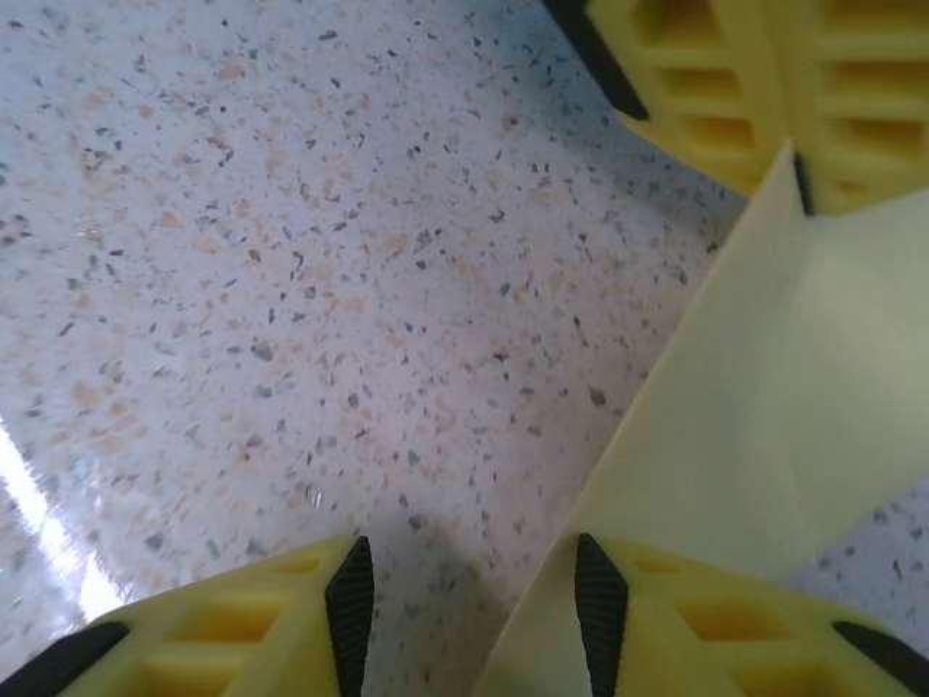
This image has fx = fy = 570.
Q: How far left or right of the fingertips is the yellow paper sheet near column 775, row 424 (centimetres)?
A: right 6.4
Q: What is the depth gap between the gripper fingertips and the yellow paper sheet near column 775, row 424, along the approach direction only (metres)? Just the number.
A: 0.033
